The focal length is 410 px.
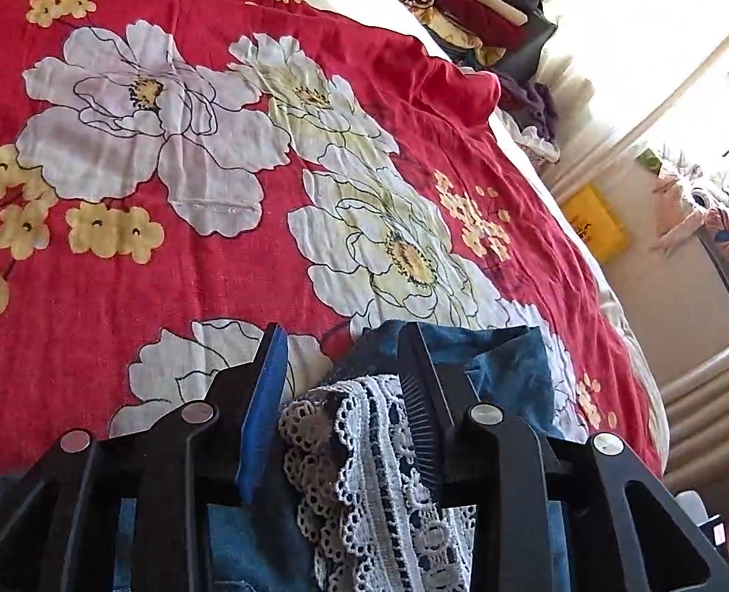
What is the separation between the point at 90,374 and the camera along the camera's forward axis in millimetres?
120

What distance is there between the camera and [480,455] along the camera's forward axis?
75 millimetres

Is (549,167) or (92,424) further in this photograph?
(549,167)

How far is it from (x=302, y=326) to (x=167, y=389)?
7.0 centimetres

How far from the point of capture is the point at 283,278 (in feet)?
0.634

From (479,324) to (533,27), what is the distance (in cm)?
188.6

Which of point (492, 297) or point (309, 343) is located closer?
point (309, 343)

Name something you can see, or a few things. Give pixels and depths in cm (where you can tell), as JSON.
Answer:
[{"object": "yellow box", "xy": [597, 223], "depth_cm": 146.3}, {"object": "lace hem", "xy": [381, 487]}]

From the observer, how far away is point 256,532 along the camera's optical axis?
0.375 ft

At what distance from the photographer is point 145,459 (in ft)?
0.221

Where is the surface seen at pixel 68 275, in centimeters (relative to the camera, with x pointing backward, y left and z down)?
(-12.9, 11.3, -0.4)

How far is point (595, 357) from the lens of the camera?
37.2cm

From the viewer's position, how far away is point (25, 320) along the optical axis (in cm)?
11.1

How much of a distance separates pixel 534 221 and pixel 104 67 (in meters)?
0.428

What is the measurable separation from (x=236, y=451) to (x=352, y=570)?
0.242ft

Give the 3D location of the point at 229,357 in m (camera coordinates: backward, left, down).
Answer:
(-0.158, 0.053, 0.026)

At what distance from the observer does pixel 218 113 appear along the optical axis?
216mm

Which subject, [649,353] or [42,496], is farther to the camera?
[649,353]
